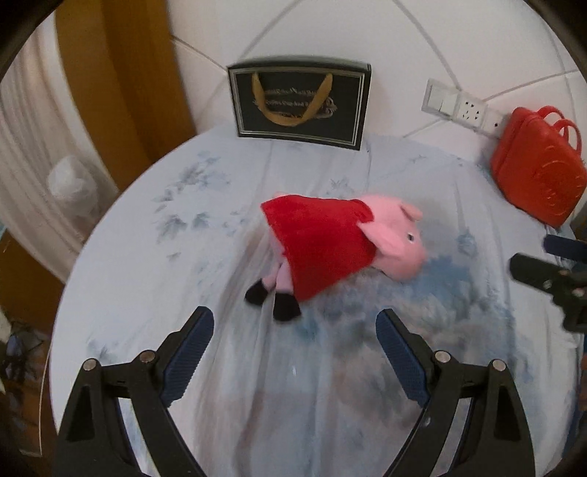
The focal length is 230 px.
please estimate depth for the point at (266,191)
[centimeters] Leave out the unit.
34.7

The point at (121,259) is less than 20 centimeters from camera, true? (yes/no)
No.

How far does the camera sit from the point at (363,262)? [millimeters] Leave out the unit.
224

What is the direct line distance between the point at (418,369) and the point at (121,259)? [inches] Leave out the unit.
15.3

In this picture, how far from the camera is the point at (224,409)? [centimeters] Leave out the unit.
17.6

